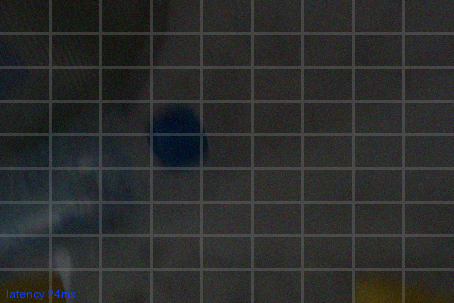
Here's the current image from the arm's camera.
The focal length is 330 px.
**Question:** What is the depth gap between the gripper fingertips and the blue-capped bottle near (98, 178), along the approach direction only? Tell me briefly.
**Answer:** About 8.2cm, forward only.

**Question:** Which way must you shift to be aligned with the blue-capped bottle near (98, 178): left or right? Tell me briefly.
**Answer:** Going by the photo, left.

